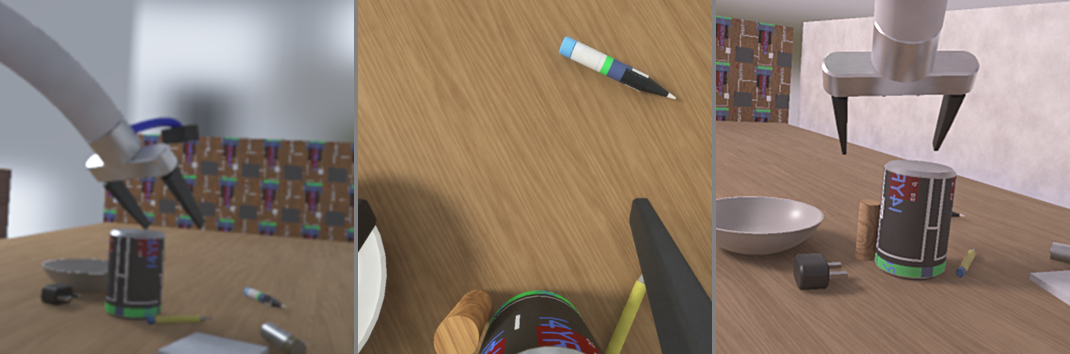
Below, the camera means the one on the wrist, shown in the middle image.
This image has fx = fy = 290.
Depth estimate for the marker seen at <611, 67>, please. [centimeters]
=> Estimated at 23.8 centimeters.
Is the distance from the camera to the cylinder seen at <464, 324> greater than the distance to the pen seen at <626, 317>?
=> no
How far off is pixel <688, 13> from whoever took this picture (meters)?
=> Depth: 0.265 meters.
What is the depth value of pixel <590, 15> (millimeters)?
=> Roughly 260 millimeters from the viewpoint.
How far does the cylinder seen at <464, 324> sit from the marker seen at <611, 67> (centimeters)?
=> I'd say 21.1 centimeters.
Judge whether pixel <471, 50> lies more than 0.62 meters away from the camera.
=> no
